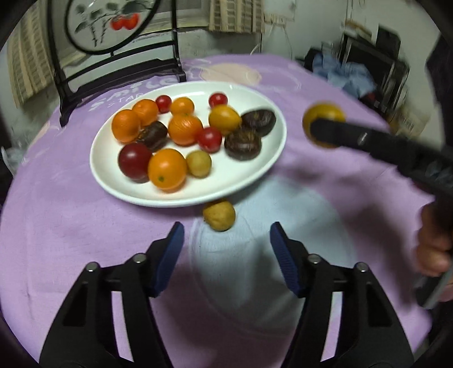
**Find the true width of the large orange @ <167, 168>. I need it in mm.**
Approximately 36mm.

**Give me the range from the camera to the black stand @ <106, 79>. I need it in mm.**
Approximately 322mm.

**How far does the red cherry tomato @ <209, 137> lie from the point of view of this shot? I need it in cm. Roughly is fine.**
Approximately 19cm.

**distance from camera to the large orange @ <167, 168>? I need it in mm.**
Approximately 142mm.

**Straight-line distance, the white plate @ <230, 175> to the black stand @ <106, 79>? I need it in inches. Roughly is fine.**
Approximately 17in.

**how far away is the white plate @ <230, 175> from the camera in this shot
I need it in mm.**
Approximately 179mm.

